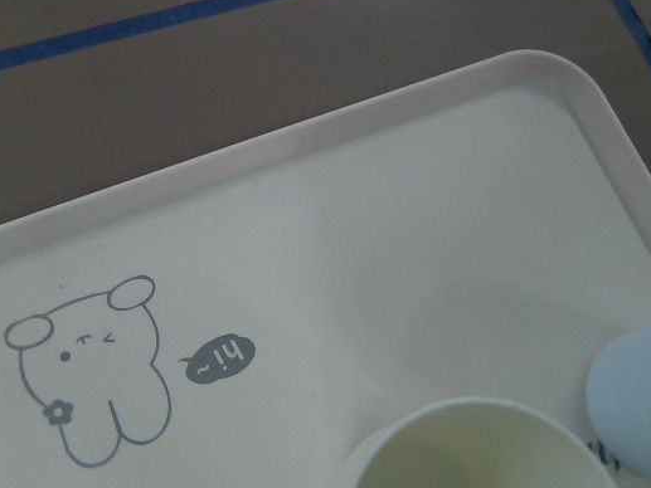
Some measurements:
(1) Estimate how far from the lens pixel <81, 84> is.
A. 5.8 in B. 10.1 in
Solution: B
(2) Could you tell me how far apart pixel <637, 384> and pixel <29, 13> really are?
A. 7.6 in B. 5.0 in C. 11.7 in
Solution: C
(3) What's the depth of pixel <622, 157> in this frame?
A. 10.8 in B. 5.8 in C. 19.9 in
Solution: A
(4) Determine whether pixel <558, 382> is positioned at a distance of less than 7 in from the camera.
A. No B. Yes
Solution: A
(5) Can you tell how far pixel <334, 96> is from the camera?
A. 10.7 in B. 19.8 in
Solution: A
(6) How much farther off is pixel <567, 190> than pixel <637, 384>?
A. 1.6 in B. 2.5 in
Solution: B
